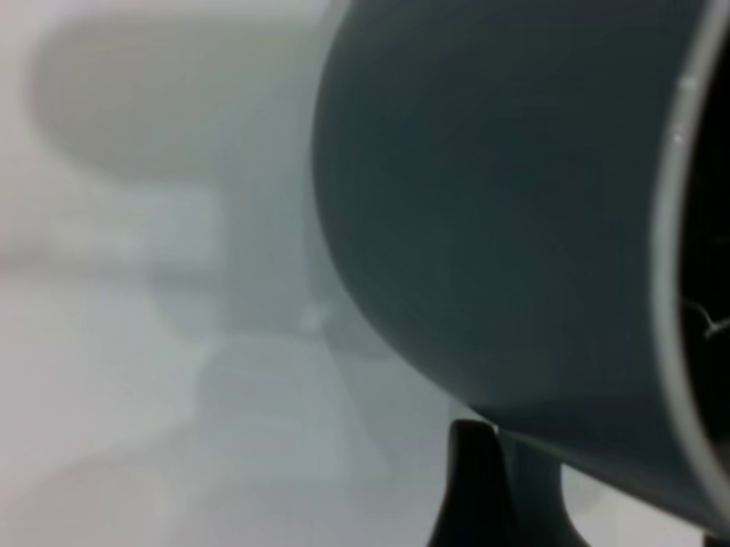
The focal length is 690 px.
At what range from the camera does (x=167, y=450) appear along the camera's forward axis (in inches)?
6.45

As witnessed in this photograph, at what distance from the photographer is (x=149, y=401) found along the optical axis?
15.9 centimetres

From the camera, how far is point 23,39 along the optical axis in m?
0.133

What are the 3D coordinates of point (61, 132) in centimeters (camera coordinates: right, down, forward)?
(-5.9, -2.9, 13.9)

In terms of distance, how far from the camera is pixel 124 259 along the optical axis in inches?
5.89

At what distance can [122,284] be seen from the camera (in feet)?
0.494

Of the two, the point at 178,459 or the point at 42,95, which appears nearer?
the point at 42,95

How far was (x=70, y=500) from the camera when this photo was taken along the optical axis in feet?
0.519

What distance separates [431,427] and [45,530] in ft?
0.320

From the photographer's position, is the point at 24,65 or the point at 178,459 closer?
the point at 24,65

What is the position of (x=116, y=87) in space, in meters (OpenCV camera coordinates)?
(-0.049, -0.039, 0.141)

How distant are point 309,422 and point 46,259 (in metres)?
0.073

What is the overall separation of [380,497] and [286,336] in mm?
56

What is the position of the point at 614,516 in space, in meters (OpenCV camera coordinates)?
(0.082, 0.077, 0.225)

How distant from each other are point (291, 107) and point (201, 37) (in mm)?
24

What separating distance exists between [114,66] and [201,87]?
0.017 metres

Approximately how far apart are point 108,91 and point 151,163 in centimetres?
1.6

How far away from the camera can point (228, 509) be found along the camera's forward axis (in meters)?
0.174

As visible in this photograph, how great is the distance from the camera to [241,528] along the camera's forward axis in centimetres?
17.6

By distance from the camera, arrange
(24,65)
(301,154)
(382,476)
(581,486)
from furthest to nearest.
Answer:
(581,486)
(382,476)
(301,154)
(24,65)

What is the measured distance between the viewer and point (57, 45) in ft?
0.445

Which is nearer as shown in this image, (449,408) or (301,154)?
(301,154)

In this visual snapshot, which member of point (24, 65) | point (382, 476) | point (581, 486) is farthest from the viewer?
point (581, 486)
